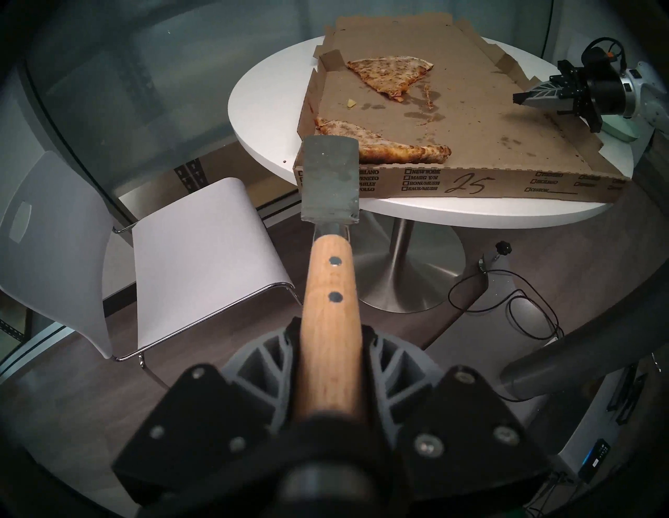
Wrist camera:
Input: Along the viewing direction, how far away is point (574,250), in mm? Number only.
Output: 1052
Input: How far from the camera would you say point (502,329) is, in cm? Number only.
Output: 80.9
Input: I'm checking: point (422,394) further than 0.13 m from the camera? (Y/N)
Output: N
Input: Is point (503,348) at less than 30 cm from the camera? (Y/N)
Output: N
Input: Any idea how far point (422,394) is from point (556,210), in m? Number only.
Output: 0.314
